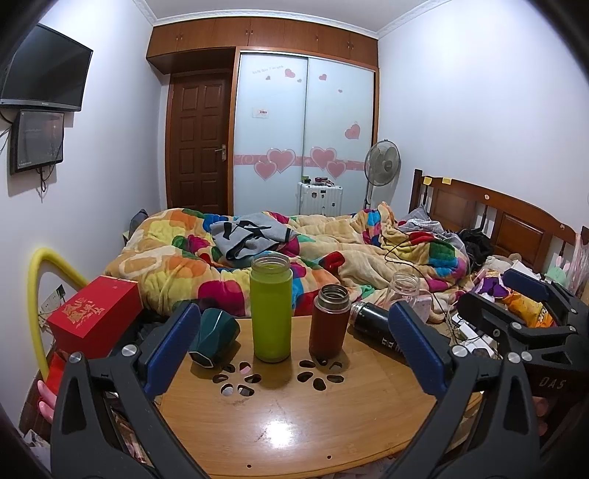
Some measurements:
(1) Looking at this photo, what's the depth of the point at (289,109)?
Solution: 79.2 in
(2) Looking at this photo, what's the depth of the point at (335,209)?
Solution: 77.9 in
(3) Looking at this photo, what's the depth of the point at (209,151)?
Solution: 99.5 in
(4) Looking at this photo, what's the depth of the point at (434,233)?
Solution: 35.4 in
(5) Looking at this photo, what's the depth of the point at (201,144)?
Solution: 97.3 in
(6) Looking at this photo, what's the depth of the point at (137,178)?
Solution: 73.6 in
